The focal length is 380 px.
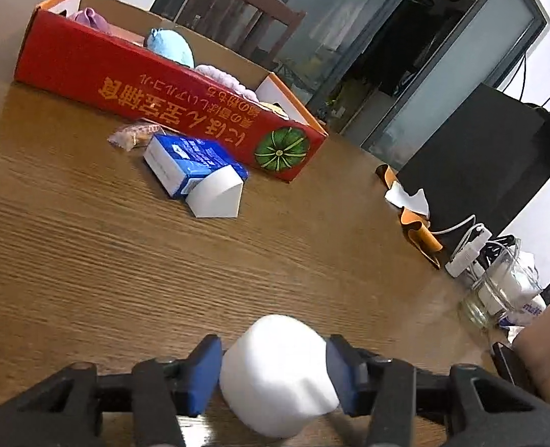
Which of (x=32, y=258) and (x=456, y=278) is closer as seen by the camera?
(x=32, y=258)

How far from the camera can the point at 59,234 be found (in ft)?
0.61

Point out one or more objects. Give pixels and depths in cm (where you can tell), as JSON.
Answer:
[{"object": "glass jar", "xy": [497, 292]}, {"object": "blue plush", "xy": [171, 45], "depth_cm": 44.4}, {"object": "snack wrapper", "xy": [132, 133], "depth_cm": 28.4}, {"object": "blue packet", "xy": [186, 157], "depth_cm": 27.9}, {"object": "red cardboard box", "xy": [155, 82], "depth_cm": 31.2}, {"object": "white foam wedge", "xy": [216, 197], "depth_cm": 27.3}]

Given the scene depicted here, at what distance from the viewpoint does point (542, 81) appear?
2367mm

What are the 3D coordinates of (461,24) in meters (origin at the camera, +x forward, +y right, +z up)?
(2.109, 1.252, 1.372)

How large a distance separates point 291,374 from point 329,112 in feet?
10.34

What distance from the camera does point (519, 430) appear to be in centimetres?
5.6

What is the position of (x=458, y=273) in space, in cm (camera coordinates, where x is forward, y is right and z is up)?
(56.3, 29.8, -7.7)

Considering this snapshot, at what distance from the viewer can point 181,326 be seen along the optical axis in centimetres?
19.1

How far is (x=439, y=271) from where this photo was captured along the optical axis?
542 millimetres

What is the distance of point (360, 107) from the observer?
3064mm

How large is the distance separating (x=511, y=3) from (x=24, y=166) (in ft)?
10.10

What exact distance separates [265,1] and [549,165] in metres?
1.03

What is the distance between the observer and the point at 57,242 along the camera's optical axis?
181 millimetres

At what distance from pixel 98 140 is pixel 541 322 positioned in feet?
1.88

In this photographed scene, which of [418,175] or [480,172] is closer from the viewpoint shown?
[480,172]

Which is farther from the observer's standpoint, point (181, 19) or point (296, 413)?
point (181, 19)

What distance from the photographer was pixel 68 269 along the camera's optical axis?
0.17m
